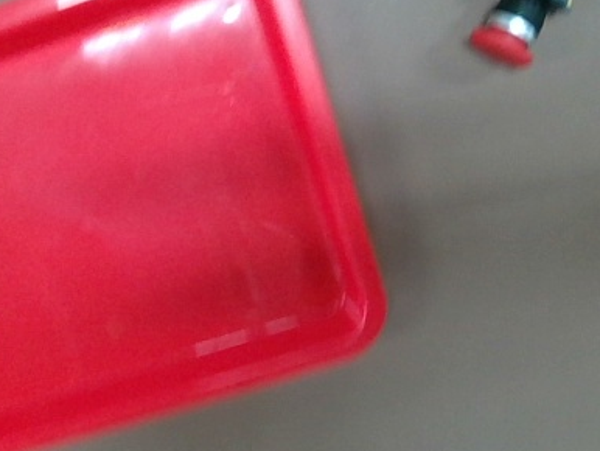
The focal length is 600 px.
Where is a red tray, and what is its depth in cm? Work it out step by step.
Position in the image: (73, 192)
Edge pixels: (6, 3), (131, 421)
Span in pixels = sqrt((131 - 6)**2 + (421 - 3)**2) = 436 px
Real span ~ 26.3 cm
Depth = focal length * real span / span in pixels = 600 * 26.3 / 436 = 36.2 cm
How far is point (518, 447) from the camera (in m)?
0.443
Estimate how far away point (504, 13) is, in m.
0.330
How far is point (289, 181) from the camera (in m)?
0.377
